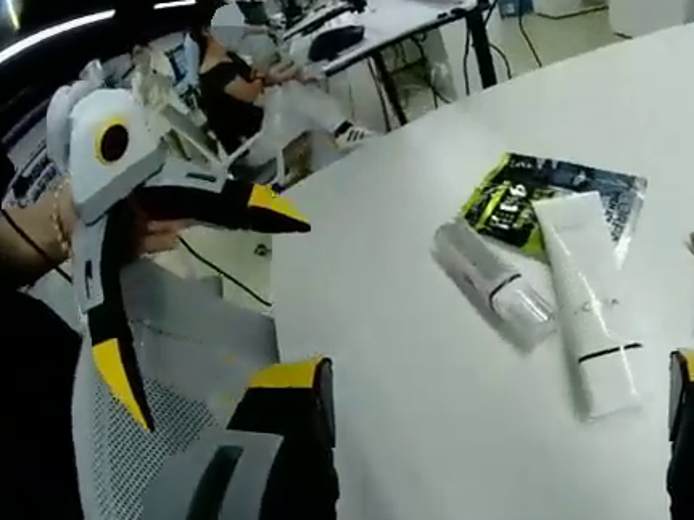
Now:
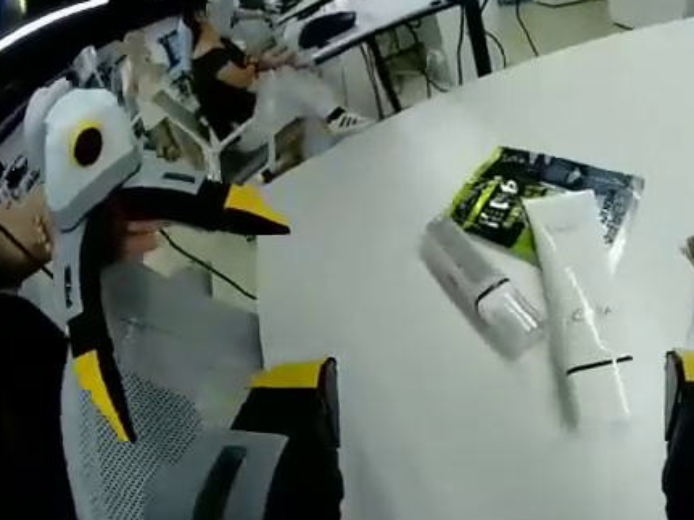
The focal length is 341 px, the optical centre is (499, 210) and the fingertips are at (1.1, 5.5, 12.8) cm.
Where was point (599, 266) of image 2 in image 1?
[606, 261]
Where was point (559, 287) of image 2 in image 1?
[568, 281]
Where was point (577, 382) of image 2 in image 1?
[588, 369]
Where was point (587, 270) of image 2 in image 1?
[594, 265]
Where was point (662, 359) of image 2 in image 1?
[667, 359]
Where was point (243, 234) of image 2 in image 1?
[263, 233]
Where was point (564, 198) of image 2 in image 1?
[571, 199]
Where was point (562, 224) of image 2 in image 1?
[570, 223]
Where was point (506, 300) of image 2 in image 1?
[519, 296]
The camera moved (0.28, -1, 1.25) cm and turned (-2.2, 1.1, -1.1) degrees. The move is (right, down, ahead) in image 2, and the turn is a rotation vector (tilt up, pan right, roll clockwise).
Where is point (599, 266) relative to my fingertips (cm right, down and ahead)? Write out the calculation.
Match in image 1: (606, 261)
Lens distortion: small
Without the rotation = (606, 261) rotated by (2.2, -1.1, 1.1) degrees = (597, 249)
Disparity in y = 249 - 266 = -17 px
Pixels from centre = 249 - 210 = 39 px
Depth = (focal length * move down - pixels from centre * move ahead) / disparity = (341 * (-1) - 39 * 1.25) / (-17) = (-341 - 48.75) / (-17) = -389.75 / (-17) = 22.9 cm
Right of the camera ~ 7.0 cm
Down from the camera ~ 3.9 cm
Offset = (right, down, depth) - fingertips = (7.0, 3.9, 22.9) - (1.1, 5.5, 12.8) = (5.9, -1.6, 10.1) cm
Between the fingers? no
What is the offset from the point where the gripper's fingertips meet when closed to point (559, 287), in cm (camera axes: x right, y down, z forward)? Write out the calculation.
Match in image 1: (568, 281)
Lens distortion: small
Without the rotation = (568, 281) rotated by (2.2, -1.1, 1.1) degrees = (560, 268)
Disparity in y = 268 - 287 = -19 px
Pixels from centre = 268 - 210 = 58 px
Depth = (focal length * move down - pixels from centre * move ahead) / disparity = (341 * (-1) - 58 * 1.25) / (-19) = (-341 - 72.5) / (-19) = -413.5 / (-19) = 21.8 cm
Right of the camera ~ 4.0 cm
Down from the camera ~ 5.1 cm
Offset = (right, down, depth) - fingertips = (4.0, 5.1, 21.8) - (1.1, 5.5, 12.8) = (2.9, -0.4, 9.0) cm
Between the fingers? no
